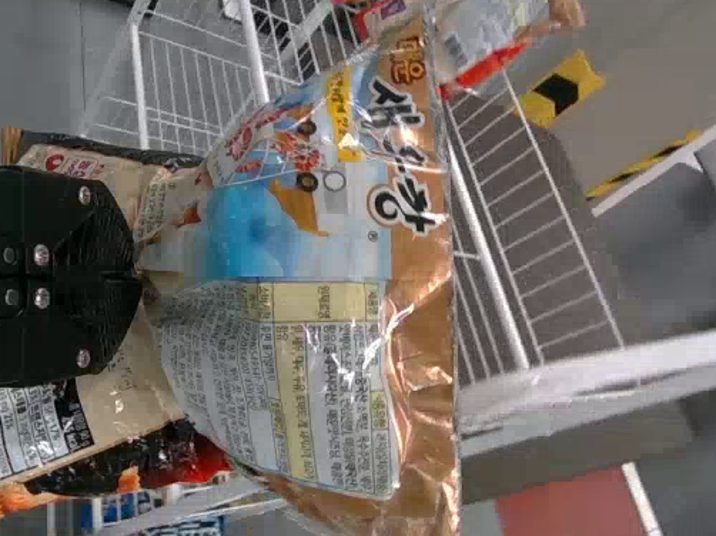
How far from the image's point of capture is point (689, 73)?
1.758m

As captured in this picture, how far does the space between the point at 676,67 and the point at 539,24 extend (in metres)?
1.440

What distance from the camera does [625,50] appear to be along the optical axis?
5.340 ft

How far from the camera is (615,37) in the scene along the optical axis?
1625 mm

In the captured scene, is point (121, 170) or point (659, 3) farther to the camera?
point (659, 3)

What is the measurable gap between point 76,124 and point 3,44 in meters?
0.274

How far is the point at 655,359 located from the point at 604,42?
1629mm

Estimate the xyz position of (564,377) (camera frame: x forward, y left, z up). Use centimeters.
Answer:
(27.9, -10.0, -5.4)

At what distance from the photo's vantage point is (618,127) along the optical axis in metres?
1.950

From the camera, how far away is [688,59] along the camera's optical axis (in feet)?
5.580

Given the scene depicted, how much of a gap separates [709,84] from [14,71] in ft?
6.626

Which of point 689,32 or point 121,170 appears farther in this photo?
point 689,32

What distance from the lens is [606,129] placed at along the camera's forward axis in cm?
194.8

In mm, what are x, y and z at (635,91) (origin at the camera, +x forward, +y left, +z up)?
(1794, -862, 550)

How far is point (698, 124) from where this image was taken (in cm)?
199.3

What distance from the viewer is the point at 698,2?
151.9 centimetres

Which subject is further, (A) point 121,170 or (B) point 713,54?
(B) point 713,54

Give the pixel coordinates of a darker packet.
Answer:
(20, 434)
